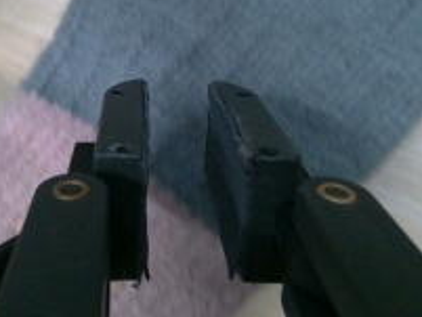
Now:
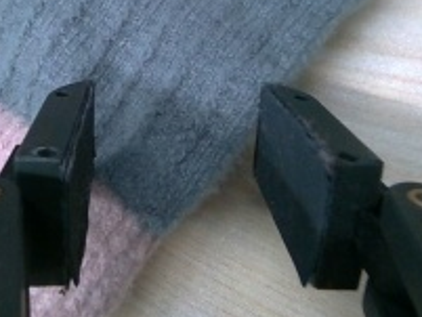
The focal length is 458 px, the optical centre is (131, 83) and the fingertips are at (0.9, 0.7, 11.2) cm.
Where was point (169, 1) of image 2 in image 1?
[273, 62]
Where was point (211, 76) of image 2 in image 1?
[315, 145]
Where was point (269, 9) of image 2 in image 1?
[368, 89]
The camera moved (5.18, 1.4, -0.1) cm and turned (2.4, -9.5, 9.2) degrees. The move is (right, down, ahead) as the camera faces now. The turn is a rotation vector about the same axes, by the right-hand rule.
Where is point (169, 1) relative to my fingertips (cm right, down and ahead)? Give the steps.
Same point in image 1: (273, 62)
Lens distortion: small
With the camera's turn undone = (273, 62) rotated by (-2.4, 9.5, -9.2) degrees = (357, 50)
Disparity in x = 357 − 169 = 188 px
Pixels from centre = 357 − 131 = 226 px
Depth = (focal length × move right − pixels from centre × move ahead) / disparity = (458 × 5.18 − 226 × (-0.1)) / 188 = (2372.44 − (-22.6)) / 188 = 2395.04 / 188 = 12.7 cm
Right of the camera = (x − centre x) × depth / focal length = (169 − 131) × 12.7 / 458 = 1.1 cm
Down from the camera = (y − centre y) × depth / focal length = (1 − 83) × 12.7 / 458 = -2.3 cm
From the fingertips = (right, down, depth) − fingertips = (1.1, -2.3, 12.7) − (0.9, 0.7, 11.2) = (0.2, -3.0, 1.5) cm
Would closing now pinch that exact spot? no
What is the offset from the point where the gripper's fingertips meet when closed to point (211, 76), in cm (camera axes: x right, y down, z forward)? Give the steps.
Same point in image 1: (315, 145)
Lens distortion: small
With the camera's turn undone = (315, 145) rotated by (-2.4, 9.5, -9.2) degrees = (422, 131)
Disparity in x = 422 − 211 = 211 px
Pixels from centre = 422 − 131 = 291 px
Depth = (focal length × move right − pixels from centre × move ahead) / disparity = (458 × 5.18 − 291 × (-0.1)) / 211 = (2372.44 − (-29.1)) / 211 = 2401.54 / 211 = 11.4 cm
Right of the camera = (x − centre x) × depth / focal length = (211 − 131) × 11.4 / 458 = 2.0 cm
Down from the camera = (y − centre y) × depth / focal length = (76 − 83) × 11.4 / 458 = -0.2 cm
From the fingertips = (right, down, depth) − fingertips = (2.0, -0.2, 11.4) − (0.9, 0.7, 11.2) = (1.1, -0.9, 0.2) cm
Would closing now pinch that exact spot? yes
